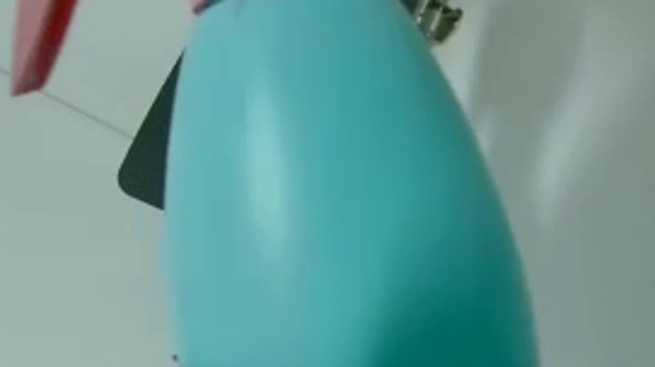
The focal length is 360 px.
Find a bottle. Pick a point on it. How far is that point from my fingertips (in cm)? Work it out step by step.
Where the fingertips would meet: at (386, 366), depth ≈ 11.0 cm
Bottle: at (349, 300), depth ≈ 4.5 cm
Ahead = object depth − fingertip depth = 4.5 − 11.0 = -6.5 cm
Right of the fingertips ≈ -1.0 cm
Down from the fingertips ≈ -4.1 cm
Total distance = √(ahead² + right² + down²) = √((-6.5)² + (-1.0)² + (-4.1)²) = 7.7 cm
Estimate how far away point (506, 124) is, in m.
0.28
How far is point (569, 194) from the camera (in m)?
0.20
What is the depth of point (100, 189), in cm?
51.7
